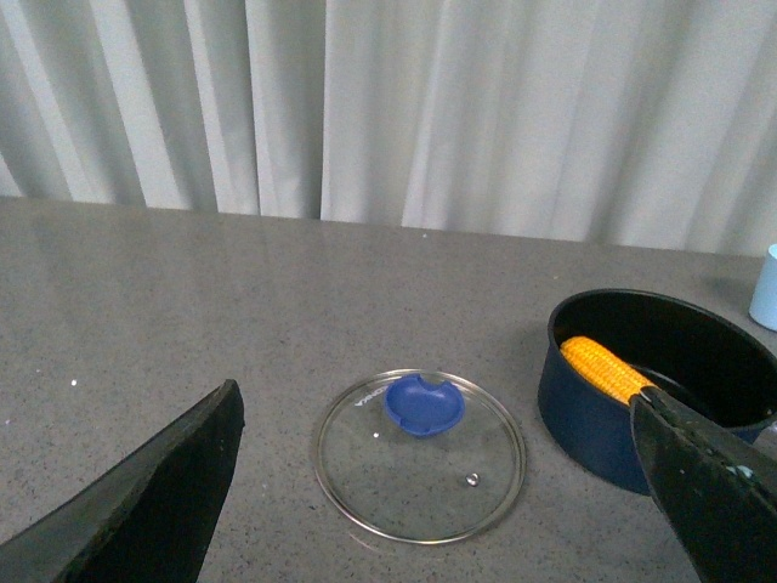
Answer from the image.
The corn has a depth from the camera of 398 mm.
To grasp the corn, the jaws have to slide right.
